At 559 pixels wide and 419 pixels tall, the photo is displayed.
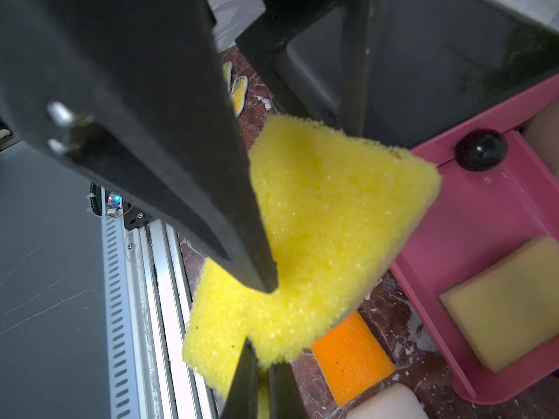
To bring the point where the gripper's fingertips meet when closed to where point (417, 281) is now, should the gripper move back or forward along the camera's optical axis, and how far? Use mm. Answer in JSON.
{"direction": "forward", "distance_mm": 164}

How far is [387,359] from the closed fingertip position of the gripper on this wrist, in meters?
0.224

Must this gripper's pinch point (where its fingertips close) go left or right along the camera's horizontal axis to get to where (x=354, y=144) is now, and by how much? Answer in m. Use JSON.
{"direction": "right", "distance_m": 0.032}

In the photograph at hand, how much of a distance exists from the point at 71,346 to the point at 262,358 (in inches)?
16.37

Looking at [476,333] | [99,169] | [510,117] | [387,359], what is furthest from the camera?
[387,359]

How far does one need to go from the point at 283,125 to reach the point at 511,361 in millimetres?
293

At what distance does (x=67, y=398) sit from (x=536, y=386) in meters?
0.548

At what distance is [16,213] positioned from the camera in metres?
0.450

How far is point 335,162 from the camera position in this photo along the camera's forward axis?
8.4cm

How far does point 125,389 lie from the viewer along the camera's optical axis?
29.0cm

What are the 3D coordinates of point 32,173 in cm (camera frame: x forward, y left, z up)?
(49.1, 56.2, 7.7)

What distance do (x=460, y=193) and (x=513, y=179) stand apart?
51mm

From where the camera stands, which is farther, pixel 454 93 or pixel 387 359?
pixel 387 359

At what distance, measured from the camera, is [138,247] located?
1.225 feet

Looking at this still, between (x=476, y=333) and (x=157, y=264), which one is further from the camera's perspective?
(x=157, y=264)

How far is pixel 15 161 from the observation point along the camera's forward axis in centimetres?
51.9

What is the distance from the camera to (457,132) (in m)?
0.182

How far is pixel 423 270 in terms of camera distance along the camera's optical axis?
26.0 centimetres

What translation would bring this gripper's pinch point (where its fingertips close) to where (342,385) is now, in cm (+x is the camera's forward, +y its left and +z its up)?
(15.7, -7.2, -12.1)

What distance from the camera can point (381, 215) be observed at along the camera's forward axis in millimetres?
73

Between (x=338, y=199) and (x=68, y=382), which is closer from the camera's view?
(x=338, y=199)

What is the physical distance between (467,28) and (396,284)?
0.802 feet

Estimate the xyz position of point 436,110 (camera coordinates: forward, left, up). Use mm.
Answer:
(176, -110, 65)

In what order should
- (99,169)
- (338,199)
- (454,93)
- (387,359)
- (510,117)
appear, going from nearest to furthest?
(99,169)
(338,199)
(454,93)
(510,117)
(387,359)

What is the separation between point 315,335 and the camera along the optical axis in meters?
0.074

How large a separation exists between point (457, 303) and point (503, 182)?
0.134 m

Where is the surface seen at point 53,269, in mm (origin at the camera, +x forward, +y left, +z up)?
(382, 398, -98)
